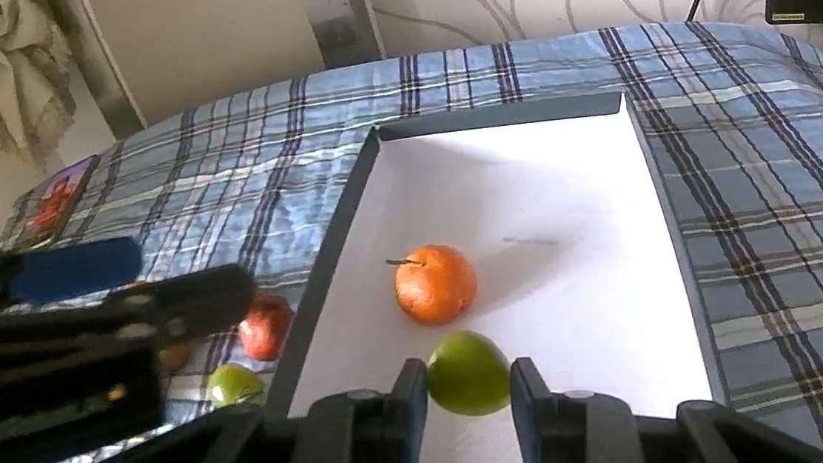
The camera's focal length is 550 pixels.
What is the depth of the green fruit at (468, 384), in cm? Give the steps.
Physical span ≈ 2.4 cm
Opposite edges: (468, 330), (468, 416)
Apparent span = 416 − 330 = 86 px
Depth = focal length × physical span / apparent span = 550 × 2.4 / 86 = 15.3 cm
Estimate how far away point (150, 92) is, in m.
0.61
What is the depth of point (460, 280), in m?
0.26
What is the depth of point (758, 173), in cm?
31.2
